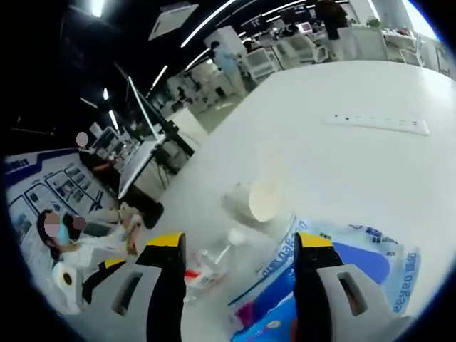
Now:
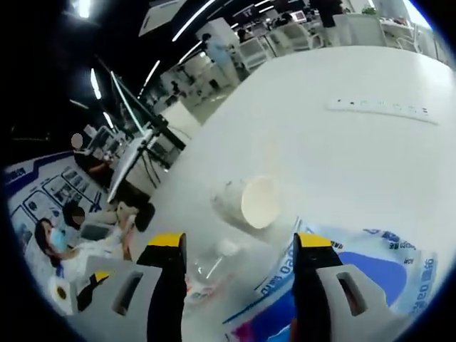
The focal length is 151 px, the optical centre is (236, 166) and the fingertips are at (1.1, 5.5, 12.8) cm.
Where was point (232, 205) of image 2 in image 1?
[241, 201]
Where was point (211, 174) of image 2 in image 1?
[220, 177]
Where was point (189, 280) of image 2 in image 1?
[200, 265]
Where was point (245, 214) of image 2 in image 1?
[252, 210]
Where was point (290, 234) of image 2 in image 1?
[287, 226]
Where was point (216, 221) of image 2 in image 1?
[225, 215]
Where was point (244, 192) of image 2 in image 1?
[251, 192]
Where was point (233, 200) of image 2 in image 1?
[241, 198]
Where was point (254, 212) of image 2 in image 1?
[259, 208]
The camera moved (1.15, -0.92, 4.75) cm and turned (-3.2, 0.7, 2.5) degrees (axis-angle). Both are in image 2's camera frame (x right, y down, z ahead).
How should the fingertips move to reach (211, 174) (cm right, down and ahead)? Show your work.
Match in image 1: (220, 177)
Lens distortion: small
Without the rotation = (220, 177) rotated by (3.2, -0.7, -2.5) degrees = (218, 169)
Parallax in x = 218 - 211 = 7 px, too small to triangulate
Estimated depth ≈ 34.9 cm
Right of the camera = (x - centre x) · depth / focal length = (211 - 236) · 34.9 / 151 = -5.8 cm
Down from the camera = (y - centre y) · depth / focal length = (174 - 166) · 34.9 / 151 = 1.8 cm
From the fingertips = (right, down, depth) - fingertips = (-5.8, 1.8, 34.9) - (1.1, 5.5, 12.8) = (-6.9, -3.7, 22.1) cm
If I closed now, would that point be between the fingertips? no
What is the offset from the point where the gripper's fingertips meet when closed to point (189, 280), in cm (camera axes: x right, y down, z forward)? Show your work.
Match in image 1: (200, 265)
Lens distortion: too large to triangulate
Estimated depth ≈ 14.3 cm
Right of the camera ≈ -5.9 cm
Down from the camera ≈ 14.3 cm
From the fingertips = (right, down, depth) - fingertips = (-5.9, 14.3, 14.3) - (1.1, 5.5, 12.8) = (-7.0, 8.8, 1.5) cm
If I closed now, would that point be between the fingertips? no
